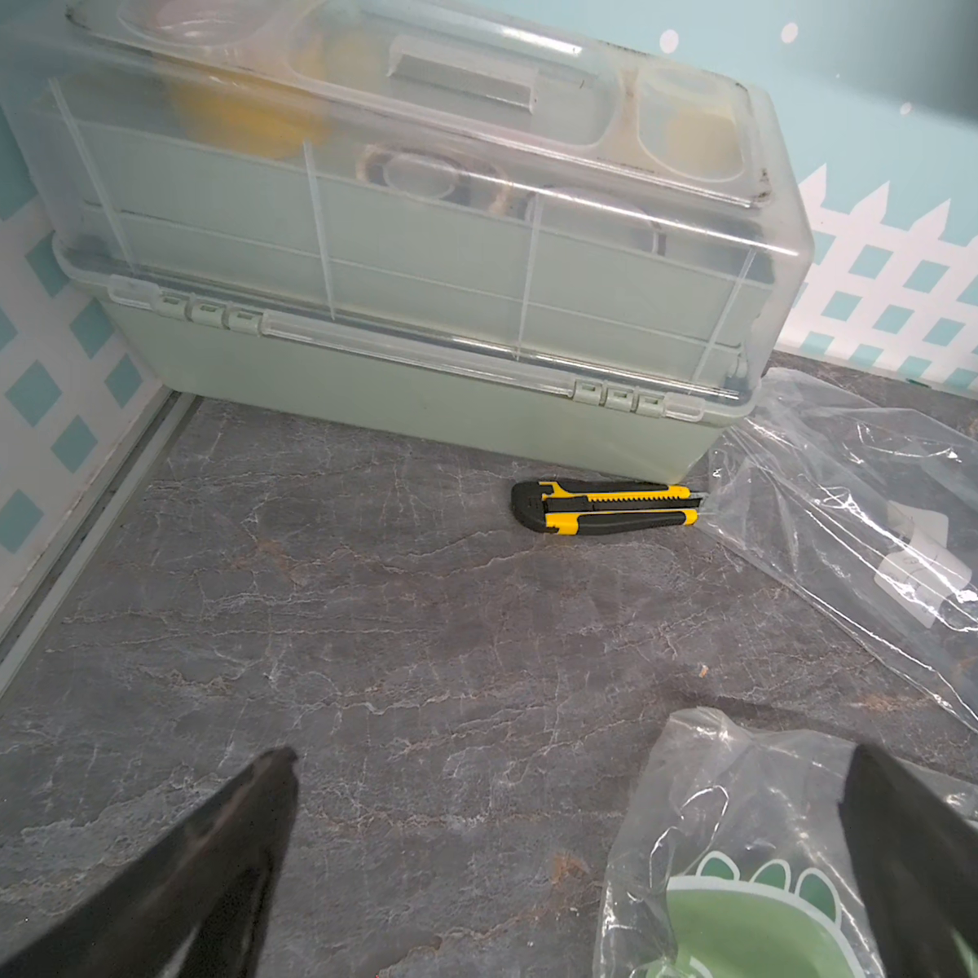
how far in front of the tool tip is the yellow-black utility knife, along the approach Roughly 28.9 cm
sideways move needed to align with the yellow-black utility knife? Right by 2.8 cm
